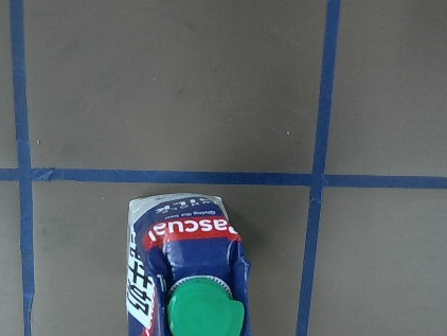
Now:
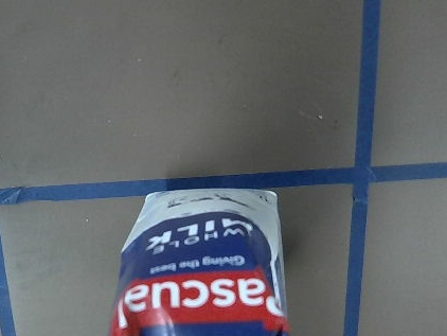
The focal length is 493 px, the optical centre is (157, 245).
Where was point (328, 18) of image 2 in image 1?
[297, 60]
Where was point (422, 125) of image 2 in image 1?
[364, 146]
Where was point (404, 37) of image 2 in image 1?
[352, 79]
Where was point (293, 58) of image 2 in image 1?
[269, 87]
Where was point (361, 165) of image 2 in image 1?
[317, 173]
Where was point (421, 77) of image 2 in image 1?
[364, 109]
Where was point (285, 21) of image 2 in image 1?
[264, 60]
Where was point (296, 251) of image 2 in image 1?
[264, 237]
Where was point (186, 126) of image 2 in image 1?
[186, 131]
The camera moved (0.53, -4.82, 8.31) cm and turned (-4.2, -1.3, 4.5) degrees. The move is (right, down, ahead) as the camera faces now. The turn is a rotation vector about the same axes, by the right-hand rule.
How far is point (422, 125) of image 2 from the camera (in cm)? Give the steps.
Match in image 1: (364, 146)
Lens distortion: small
Without the rotation = (364, 146) rotated by (4.2, 1.3, -4.5) degrees = (371, 90)
Parallax in x = 371 − 422 = -51 px
Pixels from centre = 371 − 157 = 214 px
Depth = (focal length × move right − pixels from centre × move ahead) ÷ parallax = (493 × 0.53 − 214 × 8.31) ÷ (-51) = (261.29 − 1778.34) ÷ (-51) = -1517.05 ÷ (-51) = 29.7 cm
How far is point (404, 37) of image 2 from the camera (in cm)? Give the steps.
Match in image 1: (352, 79)
Lens distortion: small
Without the rotation = (352, 79) rotated by (4.2, 1.3, -4.5) degrees = (355, 20)
Parallax in x = 355 − 404 = -49 px
Pixels from centre = 355 − 157 = 198 px
Depth = (focal length × move right − pixels from centre × move ahead) ÷ parallax = (493 × 0.53 − 198 × 8.31) ÷ (-49) = (261.29 − 1645.38) ÷ (-49) = -1384.09 ÷ (-49) = 28.2 cm
